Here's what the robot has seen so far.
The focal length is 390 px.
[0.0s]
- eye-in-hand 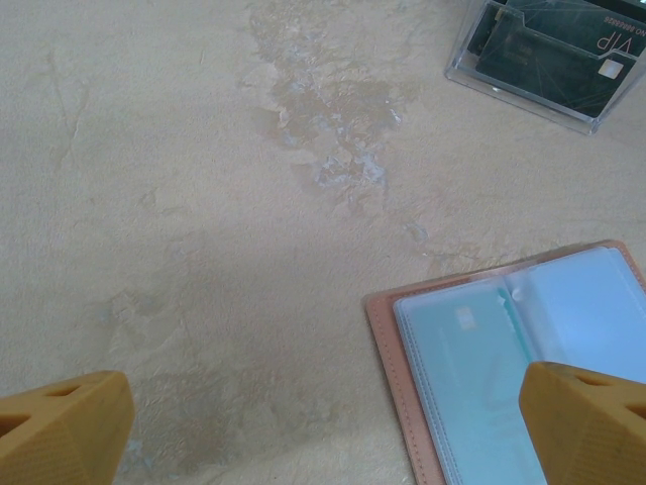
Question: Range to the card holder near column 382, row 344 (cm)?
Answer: The z-distance from the camera to the card holder near column 382, row 344 is 19.3 centimeters.

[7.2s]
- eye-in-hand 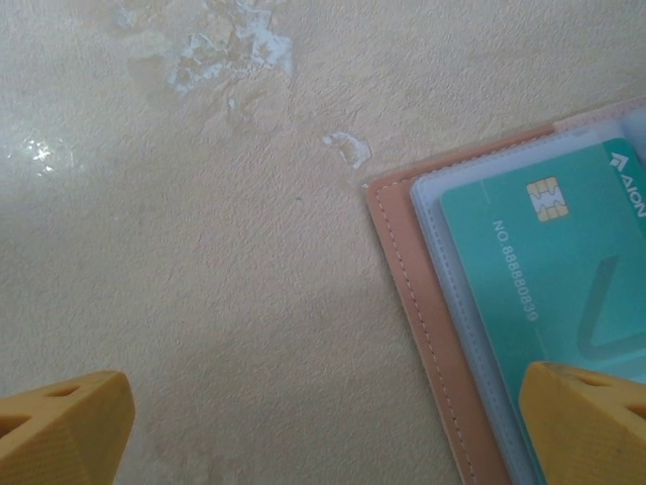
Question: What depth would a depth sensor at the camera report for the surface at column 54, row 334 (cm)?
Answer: Along the camera's viewing axis, the surface at column 54, row 334 is 11.8 centimeters out.

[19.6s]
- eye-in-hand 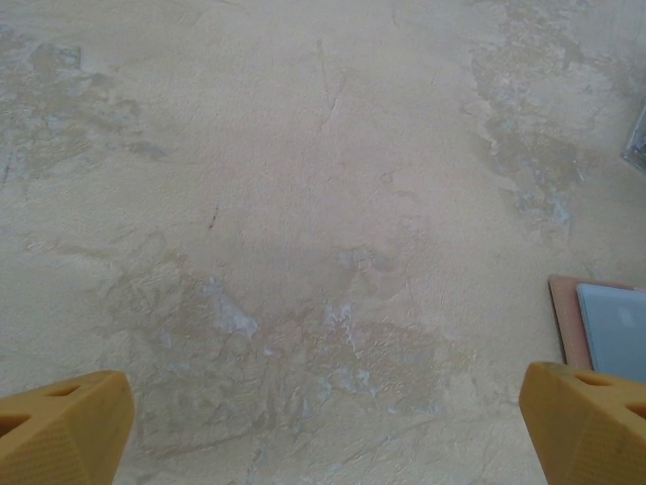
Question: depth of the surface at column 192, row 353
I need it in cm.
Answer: The z-distance from the camera to the surface at column 192, row 353 is 17.6 centimeters.

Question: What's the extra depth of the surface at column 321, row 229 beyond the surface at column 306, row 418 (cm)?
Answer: Subtracting the depth of the surface at column 306, row 418 from that of the surface at column 321, row 229 gives 4.0 centimeters.

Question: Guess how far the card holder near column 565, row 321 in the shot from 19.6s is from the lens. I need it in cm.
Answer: Measured from the camera, the card holder near column 565, row 321 in the shot from 19.6s is 22.4 centimeters away.

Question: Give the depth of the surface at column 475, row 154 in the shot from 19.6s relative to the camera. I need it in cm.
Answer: The surface at column 475, row 154 in the shot from 19.6s sits 26.6 centimeters from the camera.

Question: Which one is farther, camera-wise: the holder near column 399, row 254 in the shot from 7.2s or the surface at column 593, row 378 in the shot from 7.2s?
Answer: Measured from the camera, the farther of the holder near column 399, row 254 in the shot from 7.2s and the surface at column 593, row 378 in the shot from 7.2s is the holder near column 399, row 254 in the shot from 7.2s.

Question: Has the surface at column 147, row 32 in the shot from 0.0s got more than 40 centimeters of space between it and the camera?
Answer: no

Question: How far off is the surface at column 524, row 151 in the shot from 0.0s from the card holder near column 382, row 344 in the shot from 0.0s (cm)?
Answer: The card holder near column 382, row 344 in the shot from 0.0s and the surface at column 524, row 151 in the shot from 0.0s sit about 15.6 centimeters from each other.

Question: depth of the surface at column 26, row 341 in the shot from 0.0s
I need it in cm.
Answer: From the lens, the surface at column 26, row 341 in the shot from 0.0s is about 17.5 centimeters away.

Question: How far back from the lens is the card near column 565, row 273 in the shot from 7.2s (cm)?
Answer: Judging by eye, the card near column 565, row 273 in the shot from 7.2s is 10.2 centimeters from the camera.

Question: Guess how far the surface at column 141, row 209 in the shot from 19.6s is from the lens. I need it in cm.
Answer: The image puts the surface at column 141, row 209 in the shot from 19.6s at a depth of 19.8 centimeters.

